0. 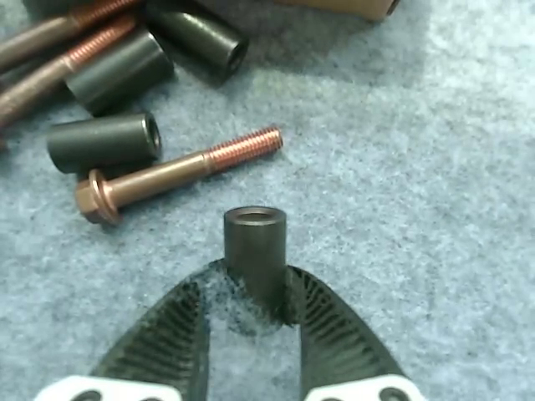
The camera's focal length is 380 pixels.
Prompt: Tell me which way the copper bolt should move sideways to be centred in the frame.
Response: Right

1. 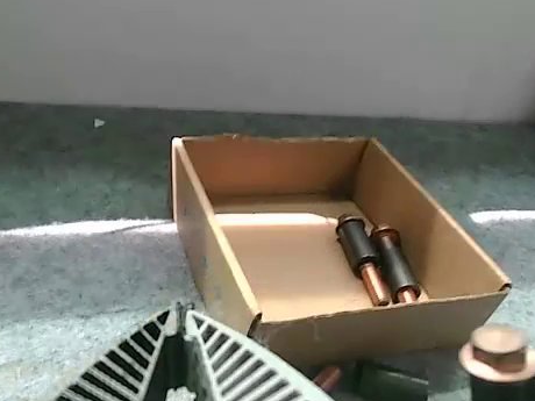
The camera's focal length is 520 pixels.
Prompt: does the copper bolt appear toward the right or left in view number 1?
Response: Right

